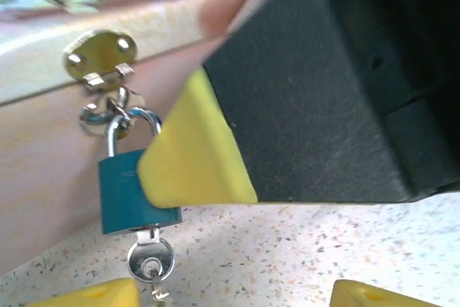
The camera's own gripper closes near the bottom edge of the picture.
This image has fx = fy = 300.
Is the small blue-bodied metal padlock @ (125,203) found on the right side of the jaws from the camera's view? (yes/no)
No
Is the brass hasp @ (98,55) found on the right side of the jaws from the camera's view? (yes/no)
No
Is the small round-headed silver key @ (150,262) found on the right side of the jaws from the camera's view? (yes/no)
No
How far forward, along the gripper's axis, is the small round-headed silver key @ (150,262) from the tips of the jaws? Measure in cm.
Projected onto the approach axis, the distance from the fingertips to the small round-headed silver key @ (150,262) comes to 0.7cm.
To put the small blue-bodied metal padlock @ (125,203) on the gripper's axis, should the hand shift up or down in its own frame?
In the gripper's own frame, pointing straight at the small blue-bodied metal padlock @ (125,203) requires the gripper to move up.
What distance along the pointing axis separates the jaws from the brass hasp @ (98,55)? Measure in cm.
The forward offset of the brass hasp @ (98,55) from the gripper's fingertips along the tool axis is 3.2cm.
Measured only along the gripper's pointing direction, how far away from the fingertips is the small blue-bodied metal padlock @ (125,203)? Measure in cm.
Along the gripper's pointing direction, the small blue-bodied metal padlock @ (125,203) lies ahead of the fingertips by 1.0cm.
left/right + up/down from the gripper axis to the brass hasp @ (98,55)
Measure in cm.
The alignment correction needed for the brass hasp @ (98,55) in the gripper's frame is 4.2cm to the left and 6.6cm up.
